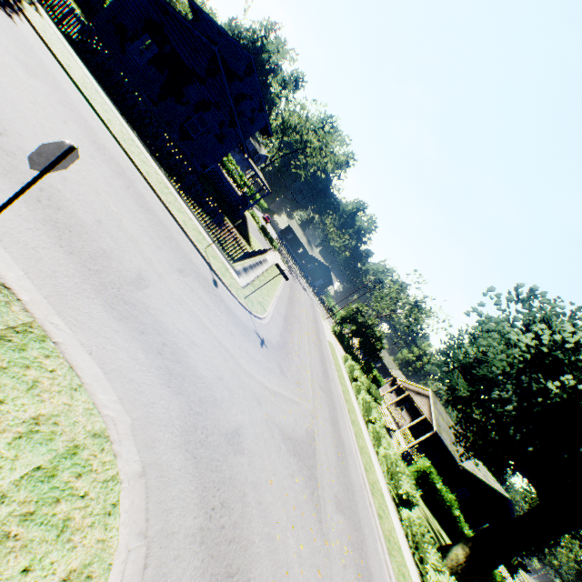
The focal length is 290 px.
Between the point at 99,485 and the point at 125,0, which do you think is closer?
the point at 99,485

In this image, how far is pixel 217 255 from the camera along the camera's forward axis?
49.3 feet

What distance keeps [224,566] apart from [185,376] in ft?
11.4

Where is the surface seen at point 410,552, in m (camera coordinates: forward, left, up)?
(13.29, -5.46, -11.94)

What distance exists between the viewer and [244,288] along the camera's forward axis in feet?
51.1

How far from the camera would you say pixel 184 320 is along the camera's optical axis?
822 centimetres

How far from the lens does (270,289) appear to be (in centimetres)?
2212

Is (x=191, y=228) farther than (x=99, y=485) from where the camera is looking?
Yes

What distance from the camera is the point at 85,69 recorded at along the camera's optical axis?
14266mm

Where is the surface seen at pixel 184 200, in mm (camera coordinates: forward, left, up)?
(15750, 5783, 4897)

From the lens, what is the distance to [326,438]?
12.8 metres

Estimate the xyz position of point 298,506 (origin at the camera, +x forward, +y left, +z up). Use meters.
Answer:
(7.61, -0.20, -5.63)

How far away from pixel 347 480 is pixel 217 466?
847 centimetres

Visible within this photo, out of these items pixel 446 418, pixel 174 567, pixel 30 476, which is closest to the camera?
pixel 30 476

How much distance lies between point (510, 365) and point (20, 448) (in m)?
21.6

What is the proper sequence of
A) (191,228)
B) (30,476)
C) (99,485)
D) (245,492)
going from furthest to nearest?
(191,228), (245,492), (99,485), (30,476)

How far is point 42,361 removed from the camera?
157 inches

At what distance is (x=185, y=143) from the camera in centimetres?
2122

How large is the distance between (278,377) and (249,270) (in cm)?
931

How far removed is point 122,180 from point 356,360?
45.7m

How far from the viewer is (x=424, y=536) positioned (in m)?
14.1

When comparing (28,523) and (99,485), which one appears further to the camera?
(99,485)

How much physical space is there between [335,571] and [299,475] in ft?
7.34
